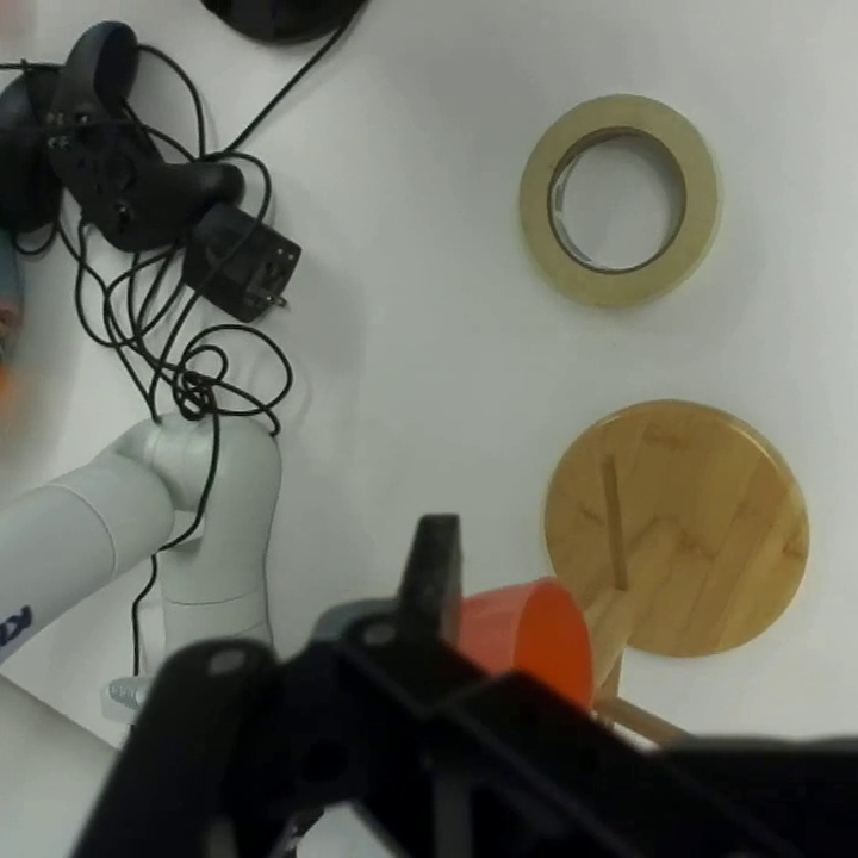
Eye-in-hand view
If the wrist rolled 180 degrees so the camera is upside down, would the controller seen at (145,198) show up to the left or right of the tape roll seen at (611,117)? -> right
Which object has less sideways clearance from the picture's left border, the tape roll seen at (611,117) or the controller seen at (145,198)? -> the controller
